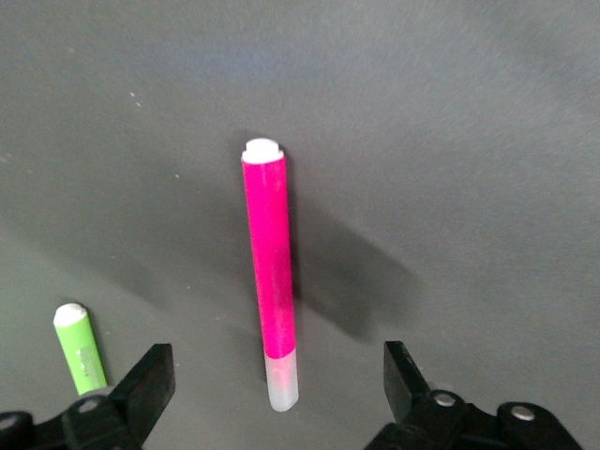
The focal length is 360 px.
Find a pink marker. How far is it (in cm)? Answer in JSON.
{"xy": [270, 281], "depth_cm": 14.7}
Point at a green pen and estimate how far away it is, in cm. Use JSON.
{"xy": [81, 348], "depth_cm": 20.4}
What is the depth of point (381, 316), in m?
0.157
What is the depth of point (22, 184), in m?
0.172
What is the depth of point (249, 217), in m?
0.137
